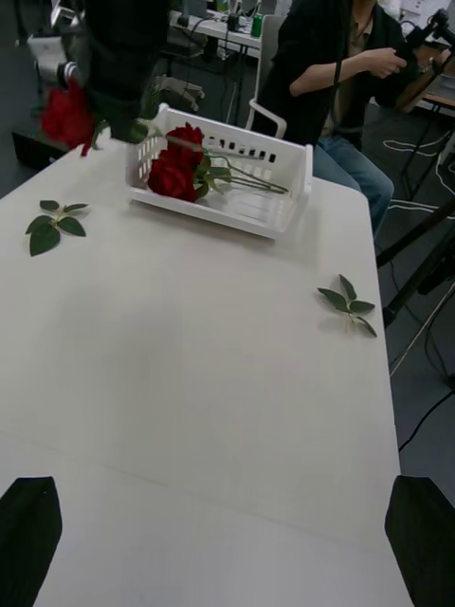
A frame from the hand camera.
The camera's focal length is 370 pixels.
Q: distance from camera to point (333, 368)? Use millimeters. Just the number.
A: 553
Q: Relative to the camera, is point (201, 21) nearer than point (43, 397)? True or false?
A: false
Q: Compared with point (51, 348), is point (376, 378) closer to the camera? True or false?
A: false
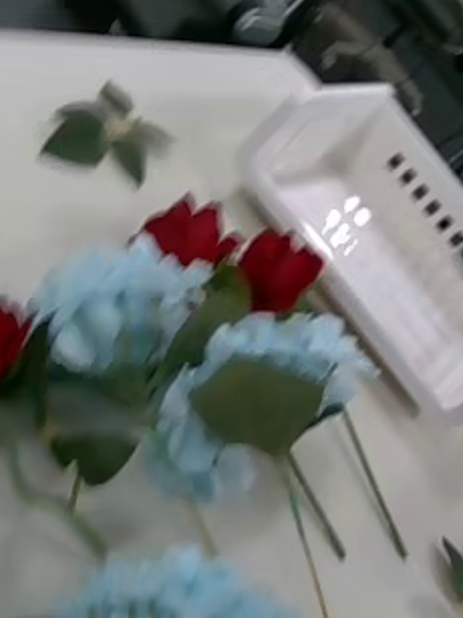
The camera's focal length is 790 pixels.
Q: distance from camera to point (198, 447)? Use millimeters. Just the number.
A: 512
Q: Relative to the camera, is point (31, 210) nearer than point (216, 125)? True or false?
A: true
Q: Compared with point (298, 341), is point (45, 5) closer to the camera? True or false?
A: false
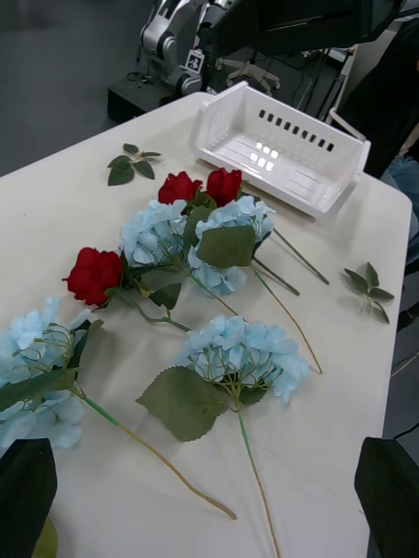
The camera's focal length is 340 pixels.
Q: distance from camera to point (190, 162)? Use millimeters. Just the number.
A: 782
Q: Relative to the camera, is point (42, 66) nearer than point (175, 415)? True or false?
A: false
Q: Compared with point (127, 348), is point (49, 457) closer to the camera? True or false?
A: true
